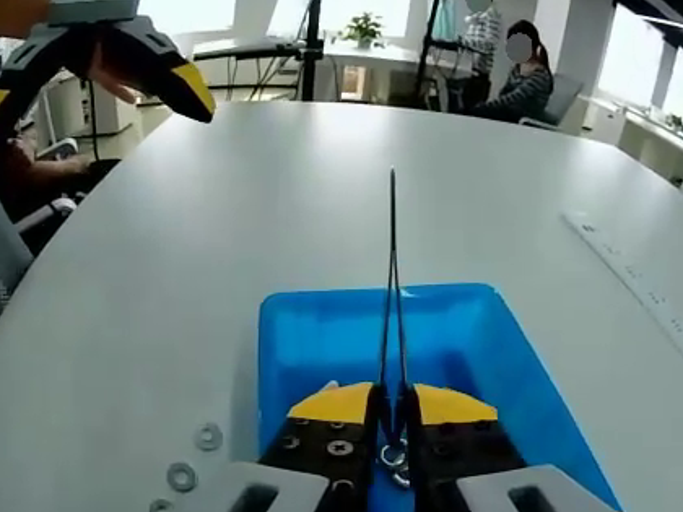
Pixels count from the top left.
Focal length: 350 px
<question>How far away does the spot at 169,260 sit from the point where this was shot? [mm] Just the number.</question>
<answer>250</answer>
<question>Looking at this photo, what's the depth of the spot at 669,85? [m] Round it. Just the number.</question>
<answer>3.10</answer>
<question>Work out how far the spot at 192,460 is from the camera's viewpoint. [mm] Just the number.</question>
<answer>136</answer>
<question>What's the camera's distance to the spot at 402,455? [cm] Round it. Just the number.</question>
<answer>14</answer>
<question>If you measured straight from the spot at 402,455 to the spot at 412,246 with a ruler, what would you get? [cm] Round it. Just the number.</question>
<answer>18</answer>
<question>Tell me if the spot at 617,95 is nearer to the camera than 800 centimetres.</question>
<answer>yes</answer>
